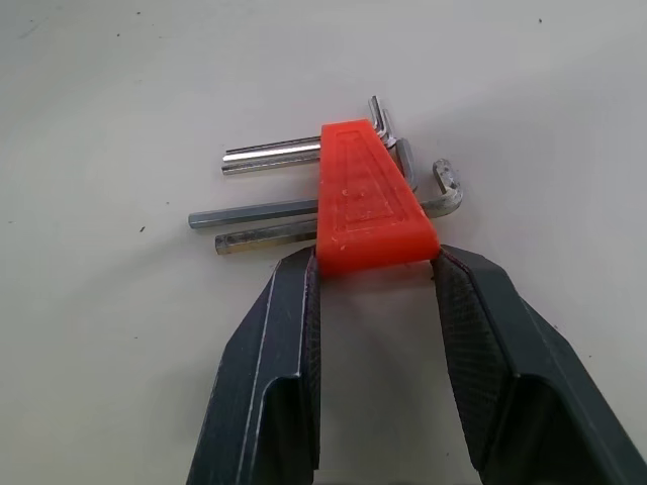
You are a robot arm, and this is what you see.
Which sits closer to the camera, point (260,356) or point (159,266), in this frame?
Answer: point (260,356)
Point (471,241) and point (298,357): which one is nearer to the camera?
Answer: point (298,357)
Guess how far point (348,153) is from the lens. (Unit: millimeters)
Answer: 104
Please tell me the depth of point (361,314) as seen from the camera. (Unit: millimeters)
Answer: 99
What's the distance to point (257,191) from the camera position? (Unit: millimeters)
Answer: 117
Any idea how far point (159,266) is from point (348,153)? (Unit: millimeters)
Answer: 59
